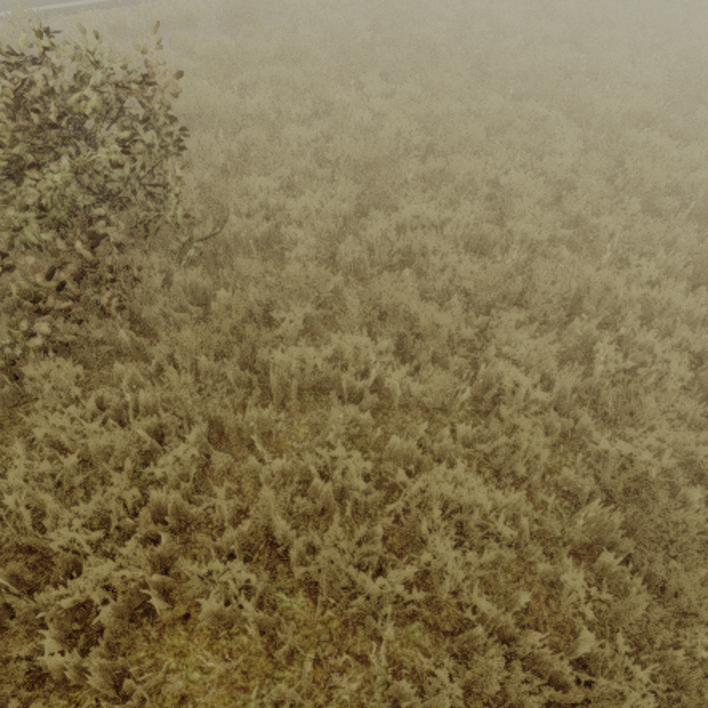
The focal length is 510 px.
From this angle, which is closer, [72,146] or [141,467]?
[141,467]

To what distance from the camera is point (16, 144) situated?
445 cm

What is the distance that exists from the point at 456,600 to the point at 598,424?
2113 millimetres

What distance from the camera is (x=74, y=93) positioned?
4.36 meters

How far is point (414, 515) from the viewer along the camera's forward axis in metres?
3.76

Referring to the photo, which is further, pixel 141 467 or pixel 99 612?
pixel 141 467

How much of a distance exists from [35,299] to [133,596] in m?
2.52

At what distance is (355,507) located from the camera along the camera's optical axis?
401 centimetres

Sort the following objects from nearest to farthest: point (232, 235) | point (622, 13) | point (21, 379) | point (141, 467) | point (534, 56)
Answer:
point (141, 467)
point (21, 379)
point (232, 235)
point (534, 56)
point (622, 13)

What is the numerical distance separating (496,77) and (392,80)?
187 centimetres

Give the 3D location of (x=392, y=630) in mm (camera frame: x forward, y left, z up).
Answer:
(3050, -234, -1714)

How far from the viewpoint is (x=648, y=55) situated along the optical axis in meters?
11.4

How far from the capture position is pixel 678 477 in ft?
13.9

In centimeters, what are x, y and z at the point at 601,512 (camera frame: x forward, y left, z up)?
(376, -183, -118)

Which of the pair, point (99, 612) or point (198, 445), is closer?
point (99, 612)

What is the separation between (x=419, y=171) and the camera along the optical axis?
6849mm

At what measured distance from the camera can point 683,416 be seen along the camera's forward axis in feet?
15.2

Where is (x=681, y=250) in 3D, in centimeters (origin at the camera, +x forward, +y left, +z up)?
(636, -393, 122)

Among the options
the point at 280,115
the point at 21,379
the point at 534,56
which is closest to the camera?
the point at 21,379

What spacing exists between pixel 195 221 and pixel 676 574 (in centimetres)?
598

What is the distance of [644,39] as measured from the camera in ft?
38.6

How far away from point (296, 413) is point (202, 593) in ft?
5.64

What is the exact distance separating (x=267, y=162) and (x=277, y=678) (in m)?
6.21
